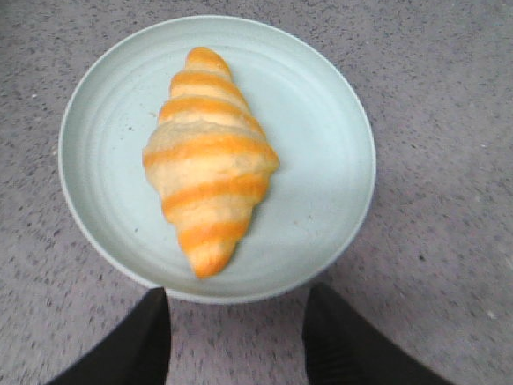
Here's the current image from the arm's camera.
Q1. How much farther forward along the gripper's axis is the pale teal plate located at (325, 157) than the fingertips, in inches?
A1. 8 in.

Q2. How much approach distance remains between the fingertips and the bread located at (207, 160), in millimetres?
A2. 143 mm.

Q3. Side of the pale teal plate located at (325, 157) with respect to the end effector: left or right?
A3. Right.

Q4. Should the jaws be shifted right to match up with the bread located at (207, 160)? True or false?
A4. False.

